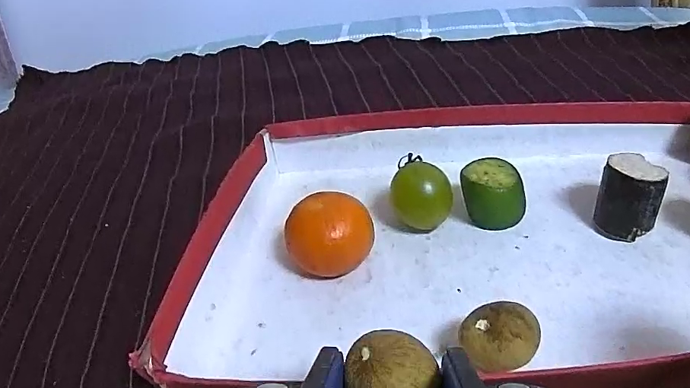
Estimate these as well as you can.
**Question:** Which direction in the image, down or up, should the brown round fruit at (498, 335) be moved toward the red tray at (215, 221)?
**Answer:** Up.

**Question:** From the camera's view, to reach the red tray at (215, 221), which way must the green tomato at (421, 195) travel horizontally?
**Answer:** Left.

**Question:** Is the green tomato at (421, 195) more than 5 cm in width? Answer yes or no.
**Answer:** No.

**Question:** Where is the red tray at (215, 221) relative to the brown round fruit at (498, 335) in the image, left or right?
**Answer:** Left.

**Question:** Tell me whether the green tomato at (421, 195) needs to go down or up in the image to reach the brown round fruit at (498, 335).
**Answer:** Down.

